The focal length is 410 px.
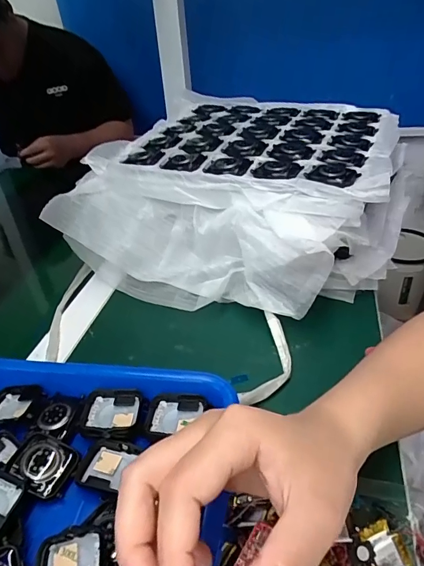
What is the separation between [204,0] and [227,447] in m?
0.66

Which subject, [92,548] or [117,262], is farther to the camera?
[117,262]

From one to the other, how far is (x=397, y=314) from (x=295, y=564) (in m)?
1.19

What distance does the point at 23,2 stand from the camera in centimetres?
127.7

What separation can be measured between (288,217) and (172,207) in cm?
12.8

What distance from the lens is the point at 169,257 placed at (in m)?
0.45

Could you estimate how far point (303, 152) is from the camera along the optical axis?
43.3 centimetres

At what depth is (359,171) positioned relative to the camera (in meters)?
0.39

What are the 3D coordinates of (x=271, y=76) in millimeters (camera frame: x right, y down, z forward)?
(101, -353, 701)

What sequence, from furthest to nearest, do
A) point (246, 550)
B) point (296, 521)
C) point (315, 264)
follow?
point (315, 264) → point (246, 550) → point (296, 521)

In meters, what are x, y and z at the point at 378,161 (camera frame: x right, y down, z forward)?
(0.164, -0.120, 0.404)

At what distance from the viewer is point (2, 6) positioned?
3.126 feet

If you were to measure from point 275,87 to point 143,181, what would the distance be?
416 millimetres

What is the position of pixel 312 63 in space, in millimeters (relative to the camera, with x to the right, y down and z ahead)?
(157, -341, 636)

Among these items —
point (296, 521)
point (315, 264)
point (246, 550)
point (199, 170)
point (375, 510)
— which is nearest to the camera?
point (296, 521)

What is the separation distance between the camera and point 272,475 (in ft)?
0.60

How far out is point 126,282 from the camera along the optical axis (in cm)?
47.4

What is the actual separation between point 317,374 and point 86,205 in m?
0.31

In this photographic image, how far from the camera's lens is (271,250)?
383 millimetres

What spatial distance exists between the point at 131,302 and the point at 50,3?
1.25m

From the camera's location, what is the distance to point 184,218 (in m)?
0.45

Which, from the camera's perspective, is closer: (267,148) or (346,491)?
(346,491)

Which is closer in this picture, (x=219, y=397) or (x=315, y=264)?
(x=219, y=397)
